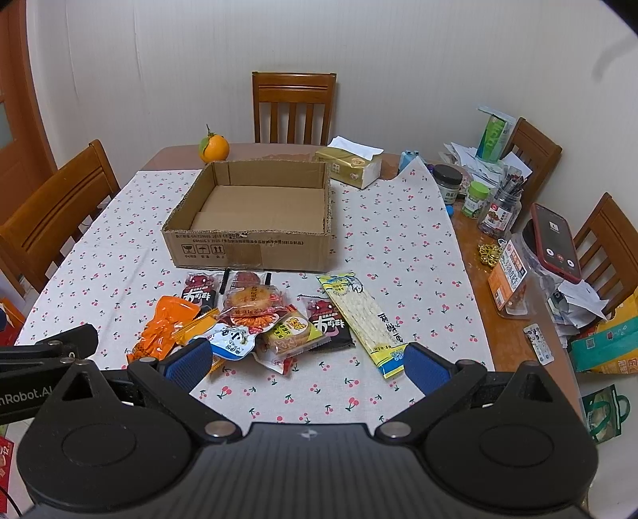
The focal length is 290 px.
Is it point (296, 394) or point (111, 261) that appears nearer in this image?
point (296, 394)

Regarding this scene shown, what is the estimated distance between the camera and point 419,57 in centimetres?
105.6

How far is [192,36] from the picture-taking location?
3.341 ft

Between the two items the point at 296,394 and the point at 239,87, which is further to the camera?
the point at 239,87

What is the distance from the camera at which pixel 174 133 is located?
141.4 cm

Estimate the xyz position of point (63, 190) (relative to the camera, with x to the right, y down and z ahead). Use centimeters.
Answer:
(-59.6, -20.2, 51.6)

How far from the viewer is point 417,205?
618 mm

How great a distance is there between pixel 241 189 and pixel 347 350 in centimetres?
41.7

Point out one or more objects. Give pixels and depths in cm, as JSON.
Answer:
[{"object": "orange pouch", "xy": [164, 327], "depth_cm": 36.1}, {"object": "blue-white packet", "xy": [231, 339], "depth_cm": 31.7}, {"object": "empty cardboard box", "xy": [247, 250], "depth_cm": 43.4}, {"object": "red phone", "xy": [554, 242], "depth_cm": 31.5}, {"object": "long yellow-edged packet", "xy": [365, 319], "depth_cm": 39.1}]

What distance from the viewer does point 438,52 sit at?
1014mm

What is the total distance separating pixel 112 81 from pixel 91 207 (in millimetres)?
1187

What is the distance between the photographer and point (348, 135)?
140.6cm

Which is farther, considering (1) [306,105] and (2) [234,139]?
(2) [234,139]

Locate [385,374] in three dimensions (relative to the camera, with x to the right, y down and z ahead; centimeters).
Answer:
(9.3, 12.1, 33.5)

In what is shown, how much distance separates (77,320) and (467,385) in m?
0.525

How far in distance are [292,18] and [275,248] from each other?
124.4 cm

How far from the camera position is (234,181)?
61.6 centimetres

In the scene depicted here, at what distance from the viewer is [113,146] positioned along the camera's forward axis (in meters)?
1.448
